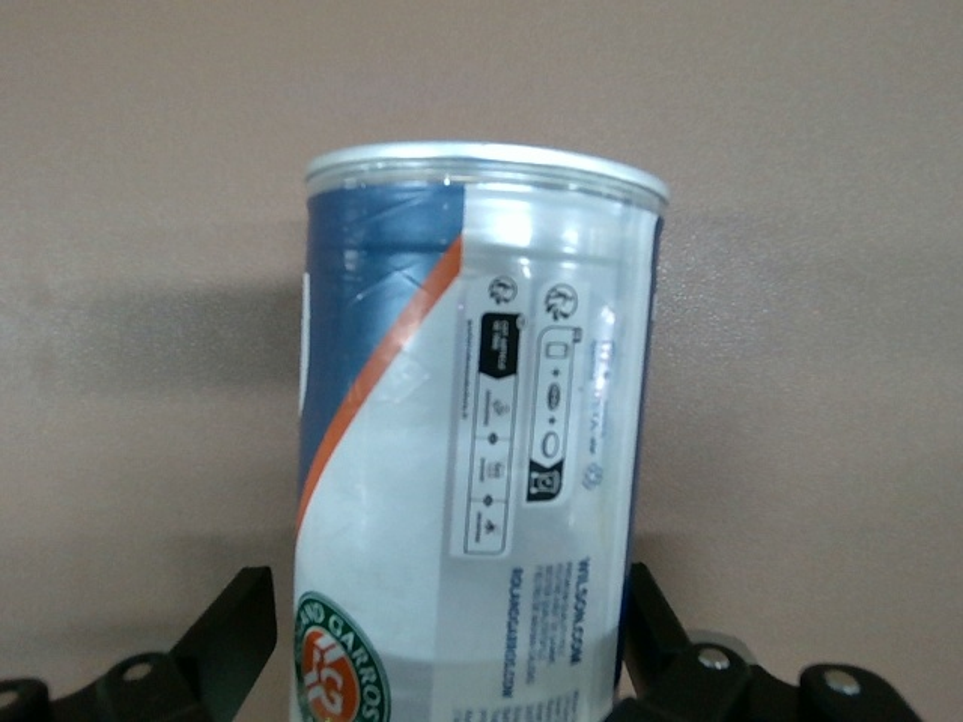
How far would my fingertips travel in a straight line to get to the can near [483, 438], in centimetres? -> About 8 cm.
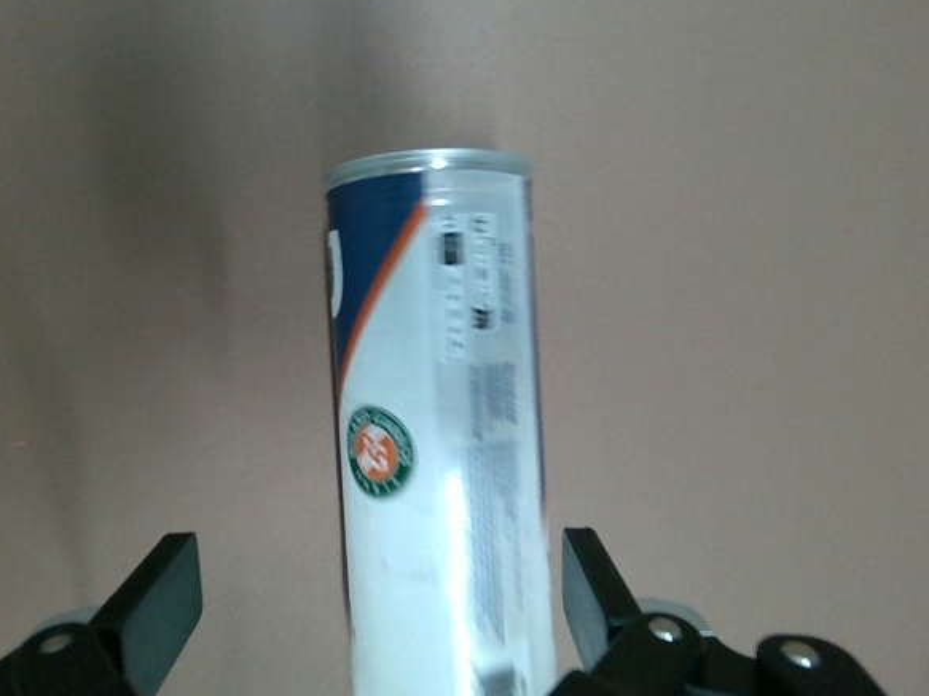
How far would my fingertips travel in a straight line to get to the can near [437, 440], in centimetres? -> About 3 cm.
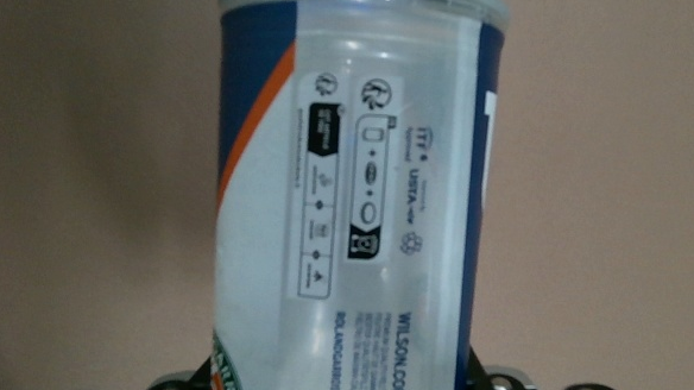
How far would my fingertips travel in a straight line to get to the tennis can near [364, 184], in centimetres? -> About 9 cm.
